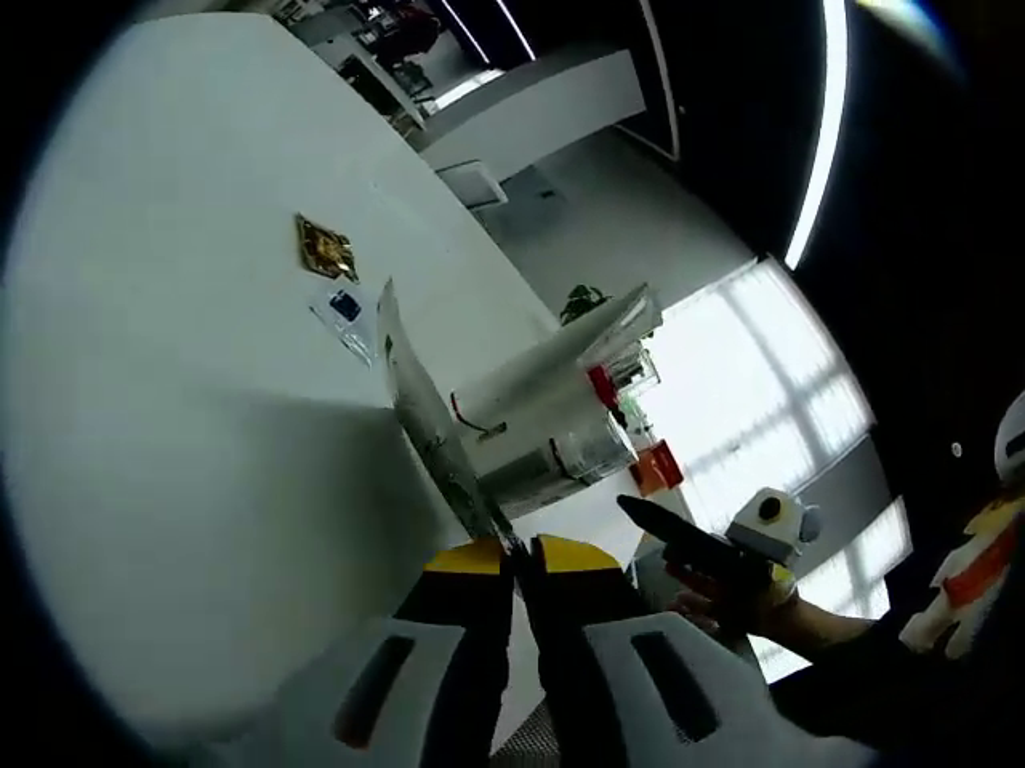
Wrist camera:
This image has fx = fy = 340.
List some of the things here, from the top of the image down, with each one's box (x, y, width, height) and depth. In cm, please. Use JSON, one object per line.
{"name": "gold foil packet", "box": [295, 213, 64, 70], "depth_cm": 22.8}
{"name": "clear plastic packet", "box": [309, 277, 69, 89], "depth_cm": 22.2}
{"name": "green plant", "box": [561, 285, 51, 41], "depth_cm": 108.8}

